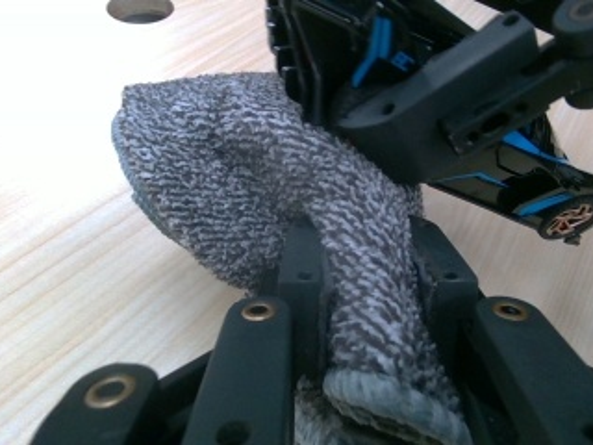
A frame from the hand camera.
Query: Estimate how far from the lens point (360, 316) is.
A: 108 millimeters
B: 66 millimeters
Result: B
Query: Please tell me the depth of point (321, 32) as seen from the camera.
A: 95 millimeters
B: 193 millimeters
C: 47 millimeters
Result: A
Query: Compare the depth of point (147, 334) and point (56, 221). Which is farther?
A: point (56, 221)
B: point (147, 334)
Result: A
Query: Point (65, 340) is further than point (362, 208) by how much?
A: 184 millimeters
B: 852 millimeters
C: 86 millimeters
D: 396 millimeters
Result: C
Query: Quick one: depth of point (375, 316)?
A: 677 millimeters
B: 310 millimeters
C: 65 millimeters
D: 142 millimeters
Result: C
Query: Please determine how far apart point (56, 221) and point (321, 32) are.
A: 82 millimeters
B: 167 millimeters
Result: B
